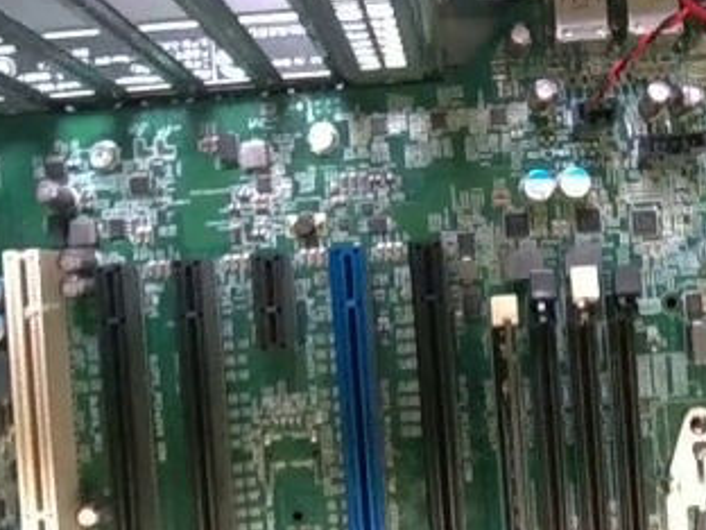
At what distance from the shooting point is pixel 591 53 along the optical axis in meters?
0.230

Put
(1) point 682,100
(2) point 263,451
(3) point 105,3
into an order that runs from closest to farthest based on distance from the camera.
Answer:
1. (3) point 105,3
2. (1) point 682,100
3. (2) point 263,451

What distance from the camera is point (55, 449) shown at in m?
0.234

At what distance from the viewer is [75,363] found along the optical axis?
9.72 inches

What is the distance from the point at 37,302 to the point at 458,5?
0.430ft

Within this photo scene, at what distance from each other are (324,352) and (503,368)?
0.157 feet

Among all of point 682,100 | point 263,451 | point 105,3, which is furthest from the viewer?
point 263,451

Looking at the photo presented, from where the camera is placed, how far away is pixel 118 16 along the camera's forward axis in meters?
0.185

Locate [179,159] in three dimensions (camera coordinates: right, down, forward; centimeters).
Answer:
(-4.6, -2.8, 24.8)

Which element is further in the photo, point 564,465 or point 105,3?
point 564,465

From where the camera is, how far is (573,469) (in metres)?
0.228

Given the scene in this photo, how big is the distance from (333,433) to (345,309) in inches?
1.38

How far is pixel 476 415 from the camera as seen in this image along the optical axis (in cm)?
23.3

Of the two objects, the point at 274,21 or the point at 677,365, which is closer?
the point at 274,21

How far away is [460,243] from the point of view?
237mm

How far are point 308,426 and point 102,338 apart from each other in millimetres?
58

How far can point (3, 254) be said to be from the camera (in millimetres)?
251

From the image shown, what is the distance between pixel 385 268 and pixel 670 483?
0.094 meters

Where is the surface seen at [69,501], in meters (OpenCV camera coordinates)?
(-0.073, 0.062, 0.237)

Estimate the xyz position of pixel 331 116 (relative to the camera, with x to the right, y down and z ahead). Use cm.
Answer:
(-0.5, -4.0, 24.3)

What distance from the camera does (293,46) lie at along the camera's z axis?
214mm

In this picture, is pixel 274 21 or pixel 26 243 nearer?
pixel 274 21

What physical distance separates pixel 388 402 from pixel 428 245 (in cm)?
4.4
